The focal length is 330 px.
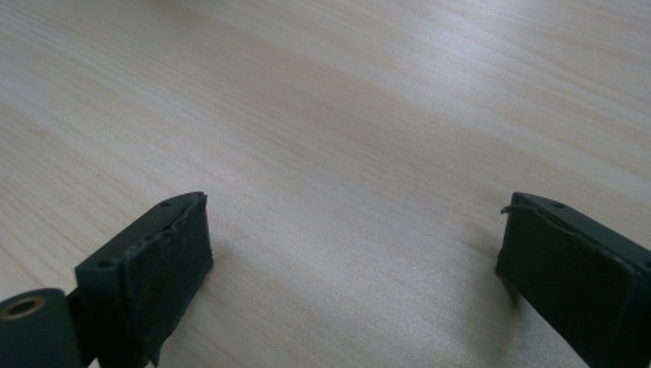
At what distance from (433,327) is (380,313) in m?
0.015

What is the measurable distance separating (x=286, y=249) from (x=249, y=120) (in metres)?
0.053

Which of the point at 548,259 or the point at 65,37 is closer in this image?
the point at 548,259

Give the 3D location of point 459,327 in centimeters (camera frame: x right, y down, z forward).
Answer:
(3.8, 4.1, 9.4)

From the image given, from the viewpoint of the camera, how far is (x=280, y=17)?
15.5 cm

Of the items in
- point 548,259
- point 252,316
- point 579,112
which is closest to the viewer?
point 548,259

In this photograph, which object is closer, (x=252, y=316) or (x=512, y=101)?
(x=252, y=316)

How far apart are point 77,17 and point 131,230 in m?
0.148

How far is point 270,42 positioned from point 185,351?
124mm

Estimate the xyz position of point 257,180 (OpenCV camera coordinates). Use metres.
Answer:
(-0.023, -0.001, 0.115)

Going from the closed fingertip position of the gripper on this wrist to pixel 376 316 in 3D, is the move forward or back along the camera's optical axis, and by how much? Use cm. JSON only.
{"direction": "back", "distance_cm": 1.8}

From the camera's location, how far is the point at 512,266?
0.270 ft

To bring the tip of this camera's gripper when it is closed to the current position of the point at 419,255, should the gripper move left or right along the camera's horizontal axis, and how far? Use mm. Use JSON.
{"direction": "right", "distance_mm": 21}

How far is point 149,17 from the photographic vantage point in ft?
0.510

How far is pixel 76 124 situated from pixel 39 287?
2.40 inches

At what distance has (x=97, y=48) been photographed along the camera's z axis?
0.479ft

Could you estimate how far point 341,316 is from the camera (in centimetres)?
9.5

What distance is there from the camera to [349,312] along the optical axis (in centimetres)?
9.5

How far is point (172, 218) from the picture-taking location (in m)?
0.071

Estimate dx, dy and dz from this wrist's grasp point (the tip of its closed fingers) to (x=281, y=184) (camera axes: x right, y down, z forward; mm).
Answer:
(-24, -6, 2)

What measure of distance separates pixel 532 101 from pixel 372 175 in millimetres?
74

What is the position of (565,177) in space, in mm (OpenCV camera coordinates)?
(84, -2, 116)

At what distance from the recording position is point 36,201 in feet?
0.366

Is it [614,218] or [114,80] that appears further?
[114,80]

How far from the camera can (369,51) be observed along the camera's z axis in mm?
145

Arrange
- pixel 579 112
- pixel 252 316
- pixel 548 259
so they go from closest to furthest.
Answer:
pixel 548 259 < pixel 252 316 < pixel 579 112

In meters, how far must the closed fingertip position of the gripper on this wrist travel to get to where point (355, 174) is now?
0.011
